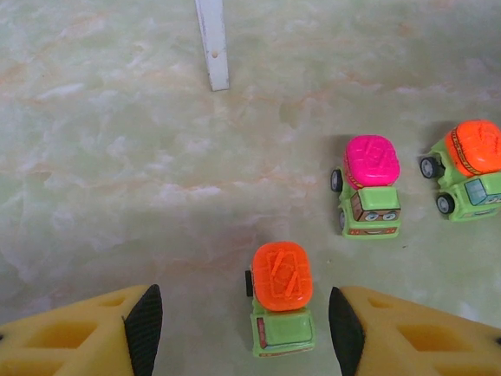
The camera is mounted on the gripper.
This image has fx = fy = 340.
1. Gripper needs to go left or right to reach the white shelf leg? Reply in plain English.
The white shelf leg lies to the gripper's left.
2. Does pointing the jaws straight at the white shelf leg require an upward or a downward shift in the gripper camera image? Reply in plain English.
For pointing at the white shelf leg, the required shift in the wrist image is up.
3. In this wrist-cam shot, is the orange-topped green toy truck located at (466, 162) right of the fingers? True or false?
True
